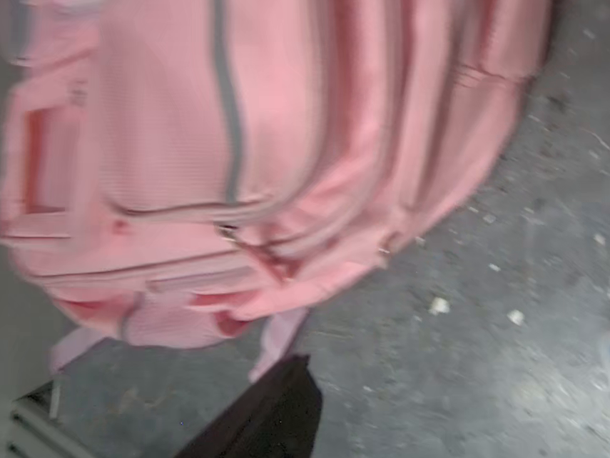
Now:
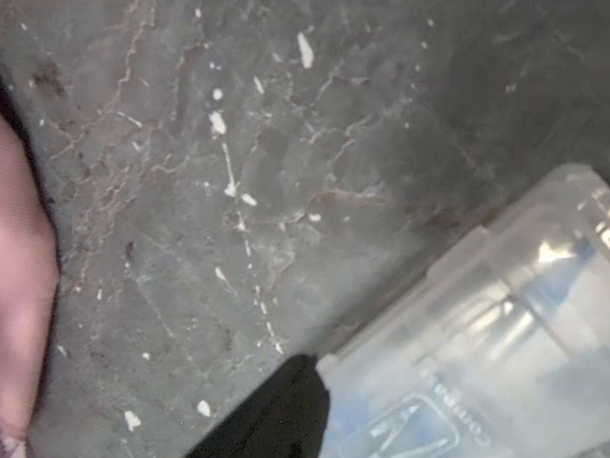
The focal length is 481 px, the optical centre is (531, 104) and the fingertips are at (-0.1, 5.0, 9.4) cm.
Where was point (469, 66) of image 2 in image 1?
out of view
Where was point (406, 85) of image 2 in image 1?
out of view
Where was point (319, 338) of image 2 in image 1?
out of view
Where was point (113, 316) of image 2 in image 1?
[489, 235]
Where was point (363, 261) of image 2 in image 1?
out of view
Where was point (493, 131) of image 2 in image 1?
out of view
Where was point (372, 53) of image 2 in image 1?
out of view
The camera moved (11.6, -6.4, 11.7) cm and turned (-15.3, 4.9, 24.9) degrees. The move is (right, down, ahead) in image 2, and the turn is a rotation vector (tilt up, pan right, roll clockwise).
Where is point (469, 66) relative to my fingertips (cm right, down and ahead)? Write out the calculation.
In image 1: out of view, so can't triangulate
Depth by eye ≈ 9.4 cm
Right of the camera = (x − centre x) × depth ÷ focal length = (469 − 531) × 9.4 ÷ 481 = -1.2 cm
Down from the camera = (y − centre y) × depth ÷ focal length = (66 − 104) × 9.4 ÷ 481 = -0.7 cm
From the fingertips = (right, down, depth) − fingertips = (-1.2, -0.7, 9.4) − (-0.1, 5.0, 9.4) = (-1.1, -5.7, 0.0) cm
If I closed now, would that point be between the fingertips? no
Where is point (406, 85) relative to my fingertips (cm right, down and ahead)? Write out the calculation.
In image 1: out of view, so can't triangulate
Depth by eye ≈ 10.0 cm
Right of the camera = (x − centre x) × depth ÷ focal length = (406 − 531) × 10.0 ÷ 481 = -2.6 cm
Down from the camera = (y − centre y) × depth ÷ focal length = (85 − 104) × 10.0 ÷ 481 = -0.4 cm
From the fingertips = (right, down, depth) − fingertips = (-2.6, -0.4, 10.0) − (-0.1, 5.0, 9.4) = (-2.5, -5.4, 0.6) cm
If I closed now, would that point be between the fingertips? no
